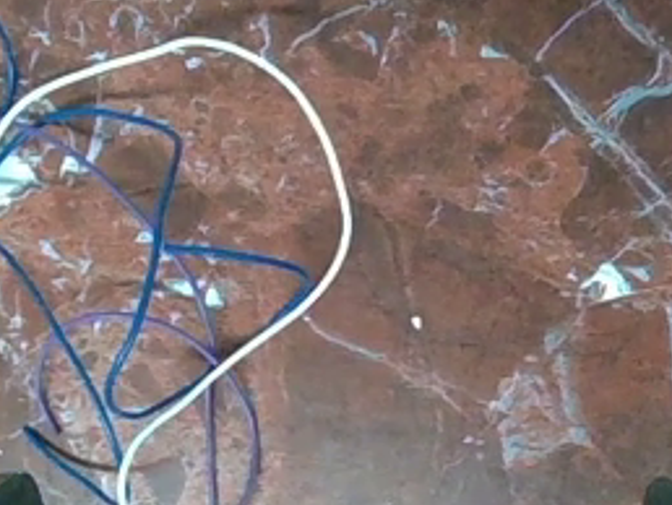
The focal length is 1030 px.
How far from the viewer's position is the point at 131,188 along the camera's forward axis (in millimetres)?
288

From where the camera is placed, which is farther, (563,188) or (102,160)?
(102,160)

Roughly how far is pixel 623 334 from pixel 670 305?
0.046 ft

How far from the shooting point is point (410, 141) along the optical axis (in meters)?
0.274

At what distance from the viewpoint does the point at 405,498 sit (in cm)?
28.0

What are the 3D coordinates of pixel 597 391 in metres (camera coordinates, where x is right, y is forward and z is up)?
(0.070, 0.269, -0.037)

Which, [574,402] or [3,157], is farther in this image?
[3,157]

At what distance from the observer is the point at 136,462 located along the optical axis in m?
0.293

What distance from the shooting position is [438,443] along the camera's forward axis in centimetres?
27.8

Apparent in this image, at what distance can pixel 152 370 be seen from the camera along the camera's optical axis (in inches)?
11.44

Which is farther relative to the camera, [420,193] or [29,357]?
[29,357]

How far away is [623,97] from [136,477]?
0.559 feet

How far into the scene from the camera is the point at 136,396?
0.292m

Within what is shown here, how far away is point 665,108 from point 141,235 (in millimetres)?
143

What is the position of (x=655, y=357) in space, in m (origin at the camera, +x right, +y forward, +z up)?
(0.084, 0.266, -0.028)

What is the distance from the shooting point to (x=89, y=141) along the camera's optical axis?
0.289 meters

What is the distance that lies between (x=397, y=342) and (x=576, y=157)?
68 mm

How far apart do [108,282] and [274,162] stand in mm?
59

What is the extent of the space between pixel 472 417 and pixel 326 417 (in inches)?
1.59

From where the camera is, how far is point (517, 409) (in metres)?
0.273

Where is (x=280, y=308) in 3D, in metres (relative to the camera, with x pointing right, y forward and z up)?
(-0.015, 0.283, -0.016)
